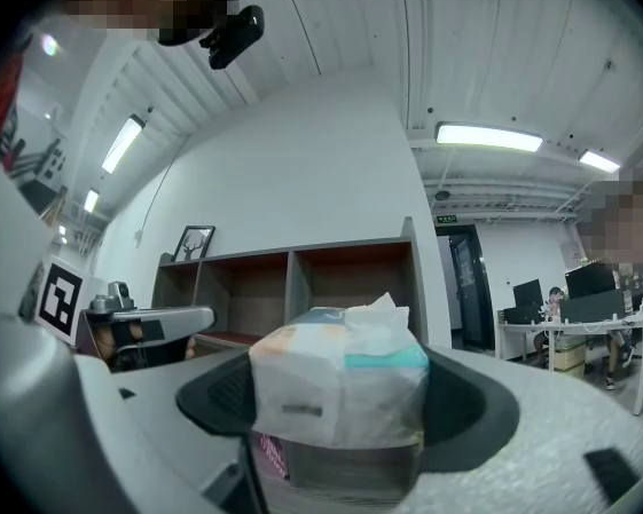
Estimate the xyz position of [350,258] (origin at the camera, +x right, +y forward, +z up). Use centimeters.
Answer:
(7.0, 42.1, -0.3)

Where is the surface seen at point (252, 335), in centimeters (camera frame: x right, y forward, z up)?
(-20.5, 46.8, -23.0)

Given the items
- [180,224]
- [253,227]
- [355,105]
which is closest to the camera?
[253,227]

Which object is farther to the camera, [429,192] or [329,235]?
[429,192]

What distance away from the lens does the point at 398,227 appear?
463 millimetres

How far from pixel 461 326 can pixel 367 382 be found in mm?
4250

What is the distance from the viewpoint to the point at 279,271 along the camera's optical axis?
1.743 feet

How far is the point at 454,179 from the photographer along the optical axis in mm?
1873

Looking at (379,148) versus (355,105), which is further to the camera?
(355,105)

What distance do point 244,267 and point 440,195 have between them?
2.392 meters

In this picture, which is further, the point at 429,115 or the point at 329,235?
the point at 429,115

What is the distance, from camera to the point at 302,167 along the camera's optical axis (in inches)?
26.18

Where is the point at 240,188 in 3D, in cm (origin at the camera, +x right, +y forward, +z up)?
(-38.3, 75.4, 32.1)

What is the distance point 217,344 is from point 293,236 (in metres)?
0.378

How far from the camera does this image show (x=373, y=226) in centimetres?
48.8

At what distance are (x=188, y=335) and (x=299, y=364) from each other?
16.0cm

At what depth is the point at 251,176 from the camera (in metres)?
0.756

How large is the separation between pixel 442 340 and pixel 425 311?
6.55 inches

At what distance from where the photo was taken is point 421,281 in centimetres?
28.0

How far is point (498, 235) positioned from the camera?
2376 mm

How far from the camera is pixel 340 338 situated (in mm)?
68

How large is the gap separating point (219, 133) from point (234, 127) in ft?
0.632

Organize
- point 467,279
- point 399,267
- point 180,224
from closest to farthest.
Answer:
point 399,267 < point 180,224 < point 467,279
